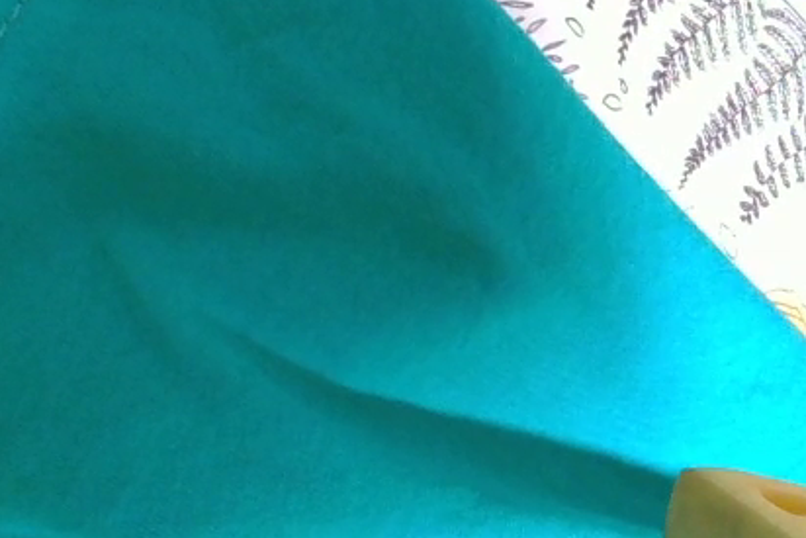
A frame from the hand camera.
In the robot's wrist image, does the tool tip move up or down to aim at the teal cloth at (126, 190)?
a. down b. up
b. up
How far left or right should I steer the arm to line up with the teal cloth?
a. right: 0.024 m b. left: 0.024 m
b. left: 0.024 m
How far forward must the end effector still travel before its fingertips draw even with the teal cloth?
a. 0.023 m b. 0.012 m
a. 0.023 m
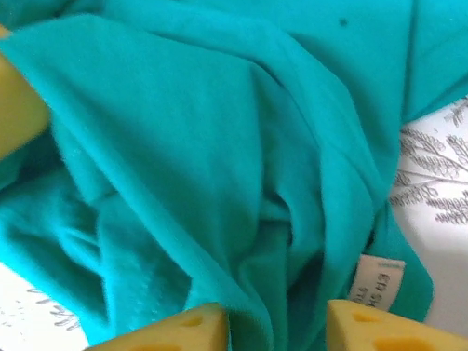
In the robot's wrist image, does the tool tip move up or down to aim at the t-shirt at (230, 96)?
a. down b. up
b. up
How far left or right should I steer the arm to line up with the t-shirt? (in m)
left: 0.014 m
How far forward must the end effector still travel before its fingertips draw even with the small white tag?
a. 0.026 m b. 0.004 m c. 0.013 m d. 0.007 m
a. 0.026 m
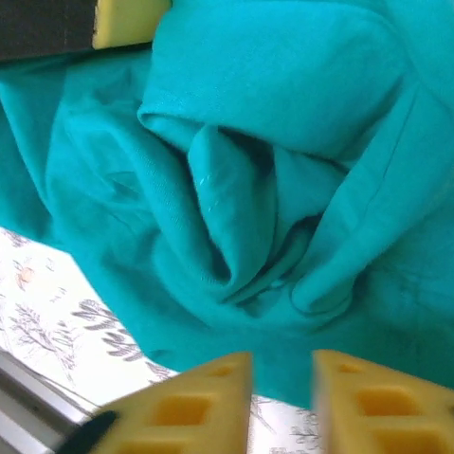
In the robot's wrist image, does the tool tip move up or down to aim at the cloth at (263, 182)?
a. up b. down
a. up
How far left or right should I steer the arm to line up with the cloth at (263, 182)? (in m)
left: 0.006 m
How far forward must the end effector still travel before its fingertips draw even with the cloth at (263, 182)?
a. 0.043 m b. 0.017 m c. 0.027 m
a. 0.043 m
